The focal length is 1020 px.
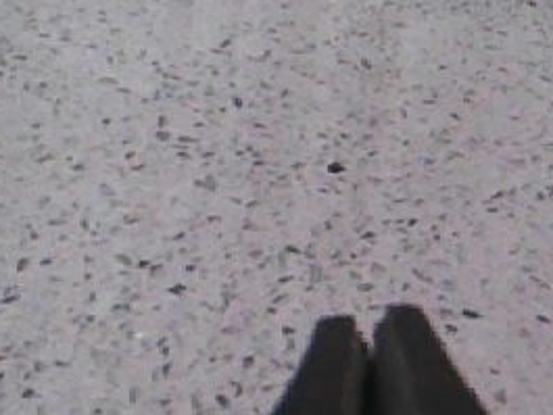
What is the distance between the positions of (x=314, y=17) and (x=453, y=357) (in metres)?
0.10

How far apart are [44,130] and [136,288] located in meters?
0.04

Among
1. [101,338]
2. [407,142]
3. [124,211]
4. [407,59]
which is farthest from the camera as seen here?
[407,59]

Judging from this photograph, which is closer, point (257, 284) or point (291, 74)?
point (257, 284)

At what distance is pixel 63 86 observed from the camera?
21.5 cm

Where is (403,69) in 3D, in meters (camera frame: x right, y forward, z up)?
(0.029, 0.231, 0.031)

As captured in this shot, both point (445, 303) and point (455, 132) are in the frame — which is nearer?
point (445, 303)

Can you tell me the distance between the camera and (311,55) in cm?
23.1

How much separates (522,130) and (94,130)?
0.296ft

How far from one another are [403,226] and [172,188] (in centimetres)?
4.4

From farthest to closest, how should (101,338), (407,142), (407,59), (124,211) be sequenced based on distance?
(407,59) → (407,142) → (124,211) → (101,338)

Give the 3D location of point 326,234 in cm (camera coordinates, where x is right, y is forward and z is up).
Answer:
(0.9, 19.1, -0.5)

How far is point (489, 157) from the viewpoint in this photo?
0.21m

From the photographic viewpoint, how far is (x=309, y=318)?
177 millimetres

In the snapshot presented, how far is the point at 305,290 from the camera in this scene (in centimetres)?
18.1

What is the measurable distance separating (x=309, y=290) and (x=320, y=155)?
3.6cm

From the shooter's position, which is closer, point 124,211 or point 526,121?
point 124,211

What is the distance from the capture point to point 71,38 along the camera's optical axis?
0.744ft

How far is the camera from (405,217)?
0.20m

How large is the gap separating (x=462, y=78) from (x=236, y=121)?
56mm

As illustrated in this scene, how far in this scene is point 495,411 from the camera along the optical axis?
0.17 meters

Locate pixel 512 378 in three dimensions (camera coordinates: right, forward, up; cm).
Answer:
(3.9, 17.1, -2.9)

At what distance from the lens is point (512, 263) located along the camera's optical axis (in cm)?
19.0
